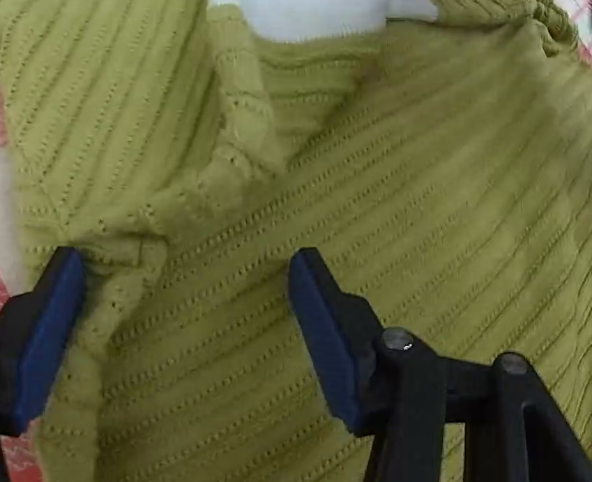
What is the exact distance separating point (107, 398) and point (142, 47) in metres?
0.117

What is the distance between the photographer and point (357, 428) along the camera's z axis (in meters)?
0.077

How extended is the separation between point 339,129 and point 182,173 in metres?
0.063

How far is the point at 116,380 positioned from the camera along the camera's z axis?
0.110 metres

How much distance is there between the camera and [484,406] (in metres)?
0.081

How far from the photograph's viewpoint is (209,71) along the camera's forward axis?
0.444 ft

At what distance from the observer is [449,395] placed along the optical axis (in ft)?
0.268

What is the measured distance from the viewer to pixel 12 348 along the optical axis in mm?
69

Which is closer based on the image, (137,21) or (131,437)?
(131,437)

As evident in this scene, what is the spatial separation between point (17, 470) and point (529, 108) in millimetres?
258

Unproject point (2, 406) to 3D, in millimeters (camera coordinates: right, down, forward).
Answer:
(-49, 33, 60)

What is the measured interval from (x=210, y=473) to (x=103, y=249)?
0.073 m

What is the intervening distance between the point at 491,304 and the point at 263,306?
0.087m

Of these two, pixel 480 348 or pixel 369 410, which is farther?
pixel 480 348

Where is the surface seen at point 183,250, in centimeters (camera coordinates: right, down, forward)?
(-3.4, 0.3, 12.6)

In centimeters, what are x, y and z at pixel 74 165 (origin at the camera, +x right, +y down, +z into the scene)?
(-6.6, -2.1, 11.5)

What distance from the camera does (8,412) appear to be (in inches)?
2.34

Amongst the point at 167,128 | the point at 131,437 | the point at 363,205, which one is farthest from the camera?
the point at 363,205

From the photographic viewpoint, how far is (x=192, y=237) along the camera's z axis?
0.128 m

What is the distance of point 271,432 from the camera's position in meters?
0.118

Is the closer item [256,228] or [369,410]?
[369,410]

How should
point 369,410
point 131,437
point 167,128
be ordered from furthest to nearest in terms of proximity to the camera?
point 167,128 → point 131,437 → point 369,410

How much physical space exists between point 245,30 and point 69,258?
89mm
